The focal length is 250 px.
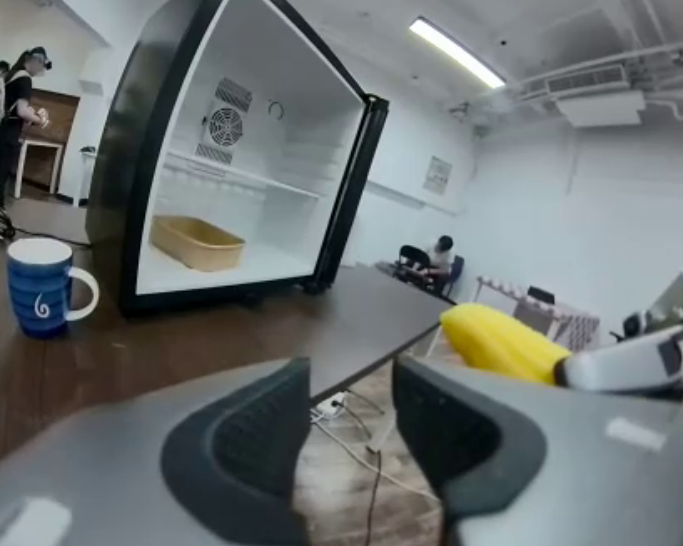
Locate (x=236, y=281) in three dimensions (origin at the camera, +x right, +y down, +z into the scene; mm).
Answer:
(-183, 17, 424)

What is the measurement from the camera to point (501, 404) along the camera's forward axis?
0.218ft

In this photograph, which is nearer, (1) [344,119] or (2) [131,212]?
(2) [131,212]

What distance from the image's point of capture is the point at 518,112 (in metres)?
3.129

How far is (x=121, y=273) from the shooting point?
0.257 meters

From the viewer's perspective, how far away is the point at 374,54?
286.2 cm

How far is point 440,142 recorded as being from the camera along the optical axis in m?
3.865

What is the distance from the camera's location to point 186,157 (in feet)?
0.959

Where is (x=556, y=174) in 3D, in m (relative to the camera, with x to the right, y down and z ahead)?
(3.139, -1.333, 2.759)

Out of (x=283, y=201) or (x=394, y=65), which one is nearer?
(x=283, y=201)

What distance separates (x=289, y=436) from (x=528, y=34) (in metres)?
3.827

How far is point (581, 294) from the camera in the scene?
236.8cm

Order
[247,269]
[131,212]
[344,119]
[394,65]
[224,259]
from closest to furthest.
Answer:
[131,212] < [224,259] < [247,269] < [344,119] < [394,65]

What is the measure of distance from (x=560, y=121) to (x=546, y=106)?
1.064 ft

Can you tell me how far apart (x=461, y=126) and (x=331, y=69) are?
4794 mm

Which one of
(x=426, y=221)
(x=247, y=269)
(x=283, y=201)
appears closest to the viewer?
(x=247, y=269)

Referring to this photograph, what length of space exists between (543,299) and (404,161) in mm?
2902

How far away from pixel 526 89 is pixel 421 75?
1.615 meters

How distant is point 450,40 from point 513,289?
2602mm

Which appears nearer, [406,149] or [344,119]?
[344,119]

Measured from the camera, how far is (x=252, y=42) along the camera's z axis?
12.75 inches

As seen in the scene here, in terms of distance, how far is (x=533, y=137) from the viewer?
10.183 ft

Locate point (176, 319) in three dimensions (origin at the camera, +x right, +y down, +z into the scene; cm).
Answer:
(-24.5, 7.5, 34.2)
